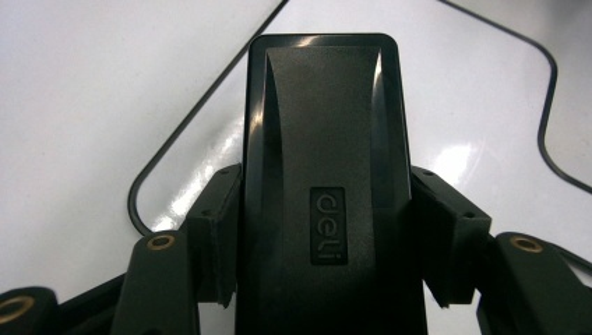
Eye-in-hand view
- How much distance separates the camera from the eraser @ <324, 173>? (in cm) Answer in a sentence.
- From the viewpoint of this photo, the eraser @ <324, 173> is 7.9 cm away.
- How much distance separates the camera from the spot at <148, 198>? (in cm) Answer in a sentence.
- From the viewpoint of this photo, the spot at <148, 198> is 13.2 cm away.
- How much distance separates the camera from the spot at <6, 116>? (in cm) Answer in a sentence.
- From the viewpoint of this photo, the spot at <6, 116> is 14.2 cm away.
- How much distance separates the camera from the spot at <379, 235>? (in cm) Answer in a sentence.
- From the viewpoint of this photo, the spot at <379, 235> is 7.5 cm away.
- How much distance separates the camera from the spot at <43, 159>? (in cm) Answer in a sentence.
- From the viewpoint of this photo, the spot at <43, 159> is 13.7 cm away.
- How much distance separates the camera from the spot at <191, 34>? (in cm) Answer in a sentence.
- From the viewpoint of this photo, the spot at <191, 34> is 17.0 cm away.
